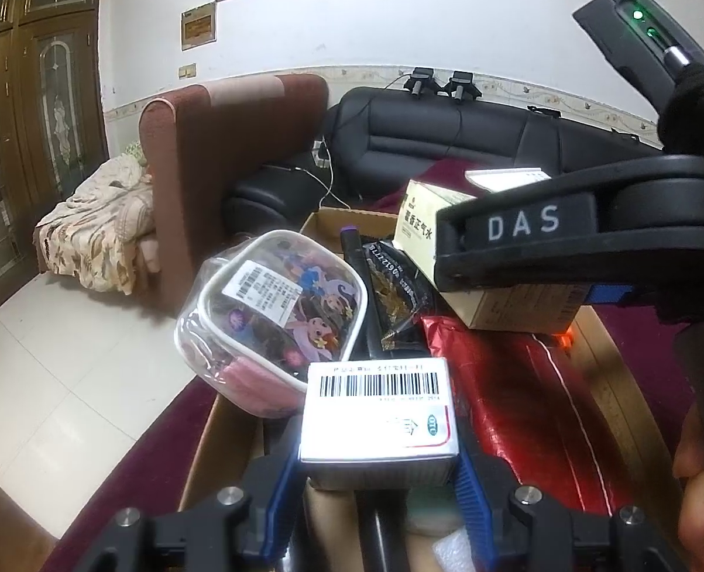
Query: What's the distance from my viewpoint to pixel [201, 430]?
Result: ~16.6 cm
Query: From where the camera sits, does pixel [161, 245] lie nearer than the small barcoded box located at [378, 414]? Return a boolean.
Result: False
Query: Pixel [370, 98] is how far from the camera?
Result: ~145.4 cm
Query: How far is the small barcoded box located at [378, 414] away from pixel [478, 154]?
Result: ~144.1 cm
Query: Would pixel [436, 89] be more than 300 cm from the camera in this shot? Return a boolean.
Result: False
